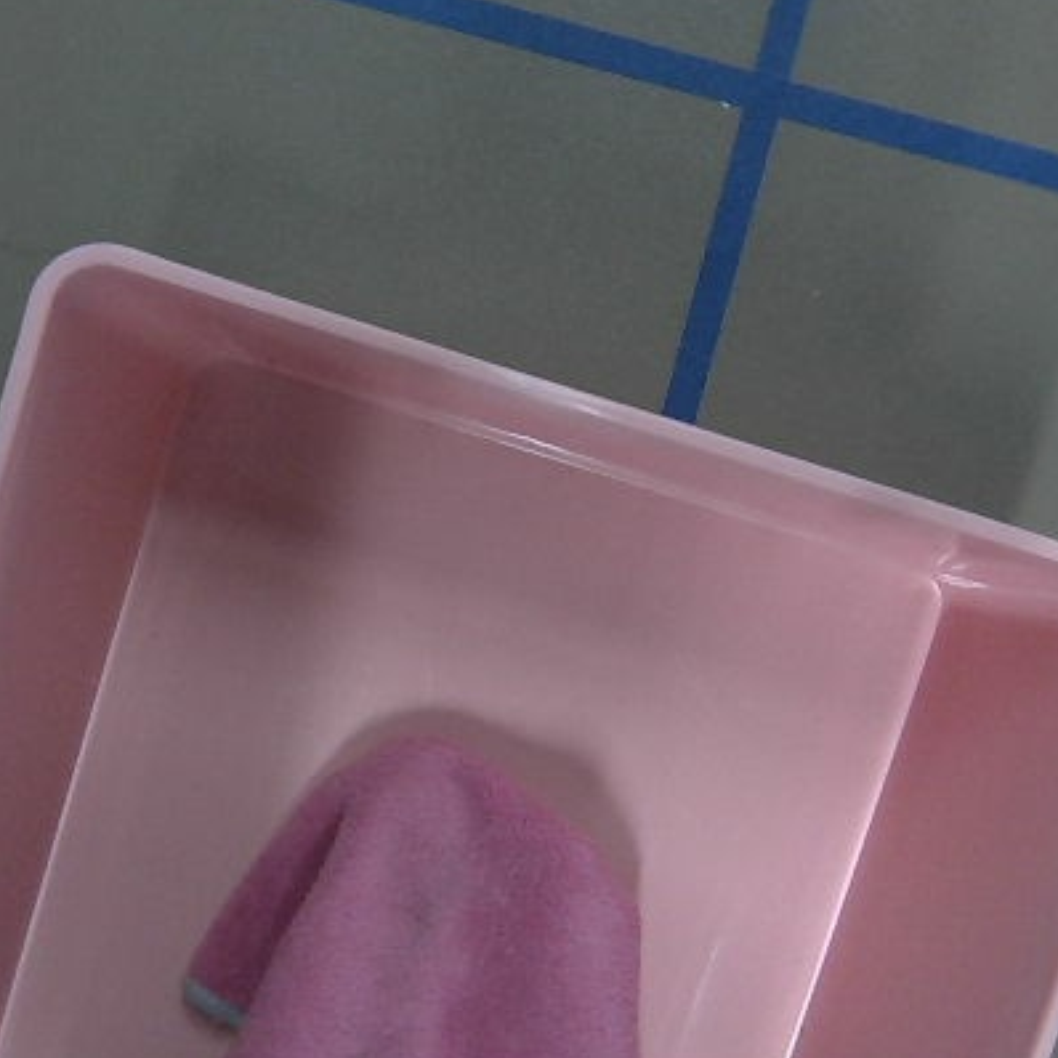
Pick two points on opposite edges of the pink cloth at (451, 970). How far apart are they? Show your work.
Physical size: about 12.8 cm
Edges: (190, 970), (639, 970)
Size in pixels = 639 - 190 = 449 px
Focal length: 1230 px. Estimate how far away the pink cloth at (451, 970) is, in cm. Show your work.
Depth = focal length * physical size / size in pixels = 1230 * 12.8 / 449 = 35.1 cm
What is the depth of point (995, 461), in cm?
35.1
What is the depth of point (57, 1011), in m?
0.359
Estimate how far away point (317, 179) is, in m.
0.343
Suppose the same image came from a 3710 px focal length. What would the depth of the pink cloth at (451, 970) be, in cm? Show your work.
Depth = focal length * physical size / size in pixels = 3710 * 12.8 / 449 = 105.8 cm
